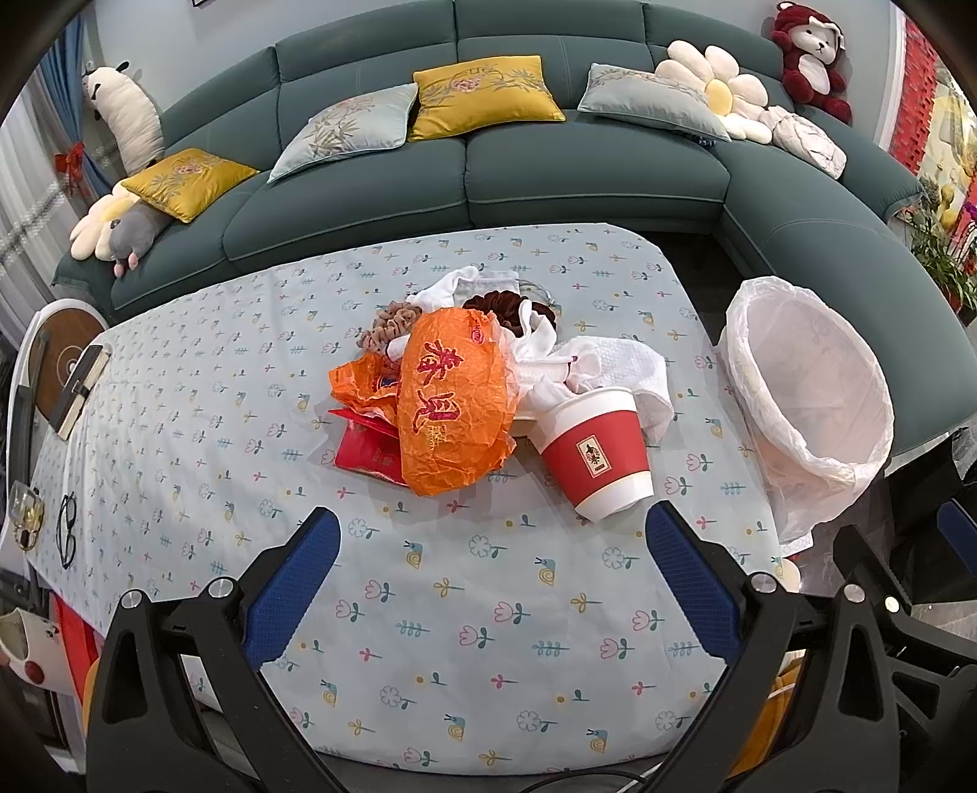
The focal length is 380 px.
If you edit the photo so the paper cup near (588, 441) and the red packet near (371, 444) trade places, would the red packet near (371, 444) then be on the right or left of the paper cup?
right

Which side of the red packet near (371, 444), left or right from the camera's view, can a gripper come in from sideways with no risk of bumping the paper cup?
left

